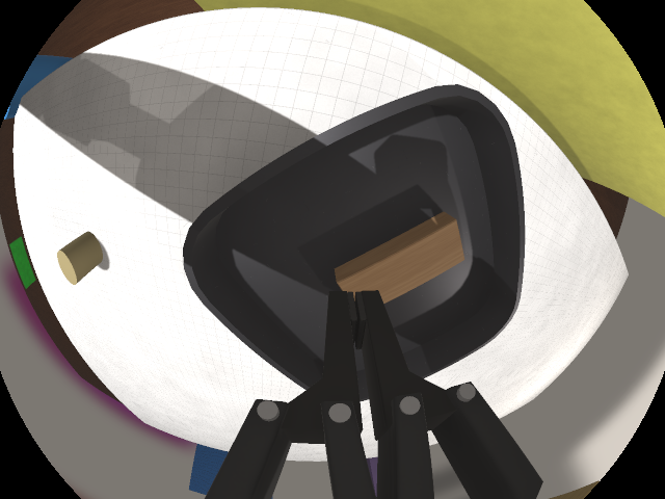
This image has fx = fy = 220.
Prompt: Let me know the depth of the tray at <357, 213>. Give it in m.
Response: 0.116 metres

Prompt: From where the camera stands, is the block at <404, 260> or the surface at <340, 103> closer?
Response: the surface at <340, 103>

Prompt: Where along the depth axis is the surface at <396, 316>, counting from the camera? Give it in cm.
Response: 15.4 centimetres

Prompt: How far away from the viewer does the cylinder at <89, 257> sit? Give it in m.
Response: 0.097 metres

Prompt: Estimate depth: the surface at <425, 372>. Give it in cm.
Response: 15.2 centimetres

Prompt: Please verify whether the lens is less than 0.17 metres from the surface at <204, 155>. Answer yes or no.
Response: yes

